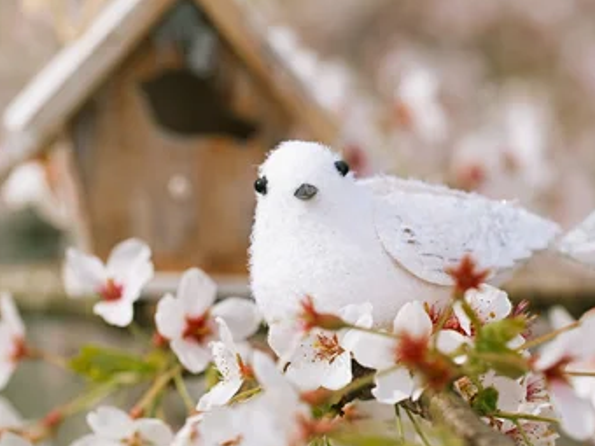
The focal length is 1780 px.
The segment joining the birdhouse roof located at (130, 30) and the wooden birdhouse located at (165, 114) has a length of 1.7in.
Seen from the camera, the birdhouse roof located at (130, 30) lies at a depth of 27.0in.
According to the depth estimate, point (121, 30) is 26.8in from the camera.
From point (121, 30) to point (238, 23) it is 1.8in.
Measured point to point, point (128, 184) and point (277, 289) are 8.6in apart.
